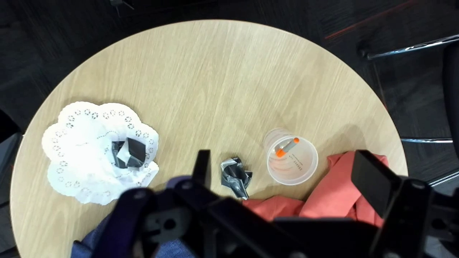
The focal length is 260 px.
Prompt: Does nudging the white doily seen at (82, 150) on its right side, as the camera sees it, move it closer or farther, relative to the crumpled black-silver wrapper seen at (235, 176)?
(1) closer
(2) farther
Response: 2

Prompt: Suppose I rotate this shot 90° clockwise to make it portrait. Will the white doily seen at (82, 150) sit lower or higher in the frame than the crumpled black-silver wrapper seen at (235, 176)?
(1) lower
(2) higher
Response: 2

